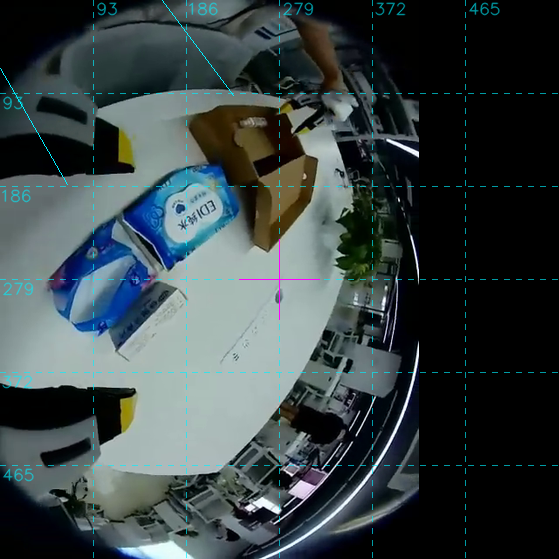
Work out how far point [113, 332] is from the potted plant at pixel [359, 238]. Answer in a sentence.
They're about 80.7 centimeters apart.
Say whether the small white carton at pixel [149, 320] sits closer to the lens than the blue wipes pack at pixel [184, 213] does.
Yes
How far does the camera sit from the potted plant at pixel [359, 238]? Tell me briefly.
Around 53.0 centimeters.
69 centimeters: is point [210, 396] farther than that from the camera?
No
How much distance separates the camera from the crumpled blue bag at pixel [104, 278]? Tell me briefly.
Somewhere near 18.2 centimeters.
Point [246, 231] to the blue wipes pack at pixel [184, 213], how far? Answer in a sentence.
I'd say 17.9 centimeters.
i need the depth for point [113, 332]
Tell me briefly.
About 22.7 centimeters.
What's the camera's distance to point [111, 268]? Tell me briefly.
18.7 centimeters or so.
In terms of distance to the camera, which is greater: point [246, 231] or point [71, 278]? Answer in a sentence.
That's point [246, 231].
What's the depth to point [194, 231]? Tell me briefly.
Roughly 27.3 centimeters from the viewpoint.
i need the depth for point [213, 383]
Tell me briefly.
Around 39.4 centimeters.
